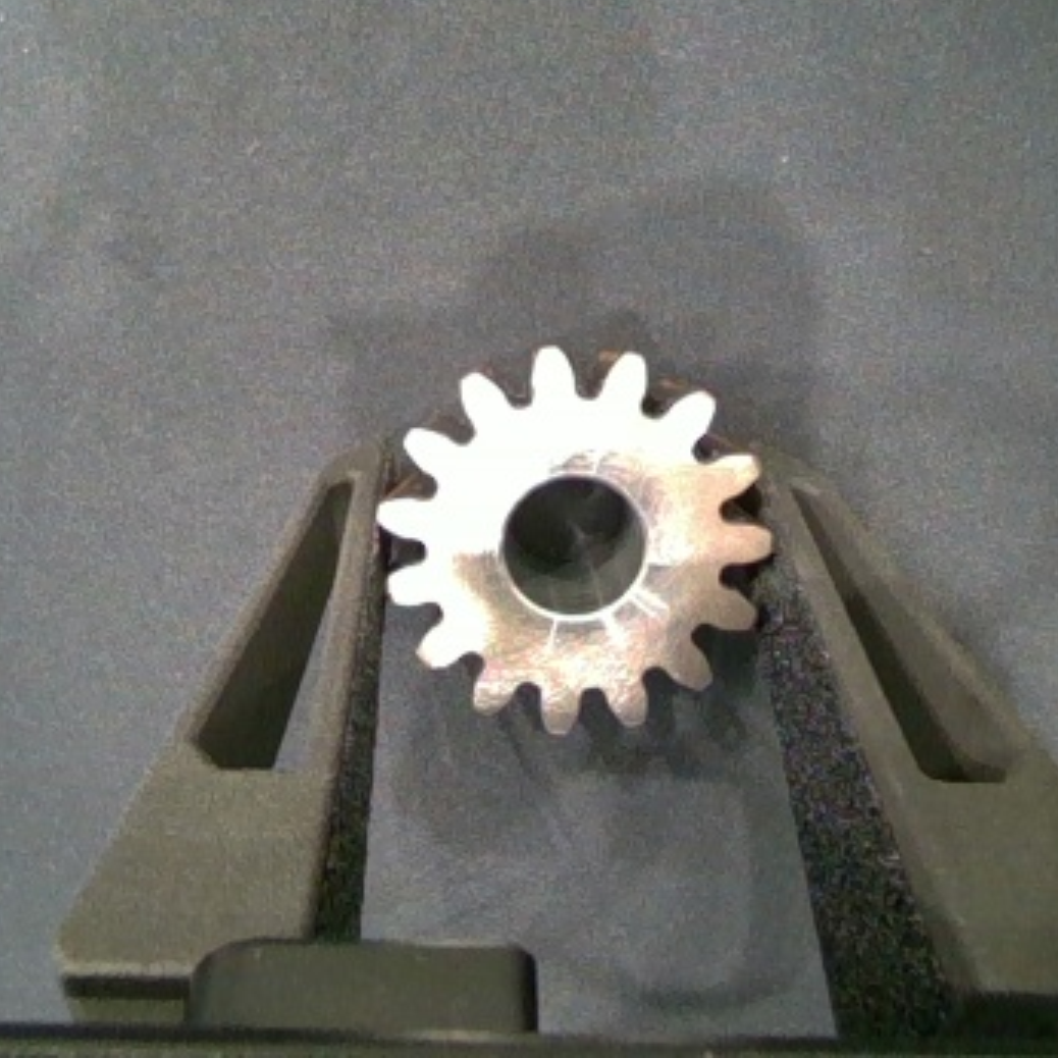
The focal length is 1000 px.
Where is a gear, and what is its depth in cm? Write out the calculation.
Pixel: (585, 542)
Edge pixels: (551, 347), (595, 686)
Apparent size = sqrt((595 - 551)^2 + (686 - 347)^2) = 342 px
True size ≈ 3.8 cm
Distance = focal length * true size / apparent size = 1000 * 3.8 / 342 = 11.1 cm
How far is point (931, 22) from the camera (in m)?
0.12
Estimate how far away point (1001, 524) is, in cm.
12.5
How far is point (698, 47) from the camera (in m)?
0.12
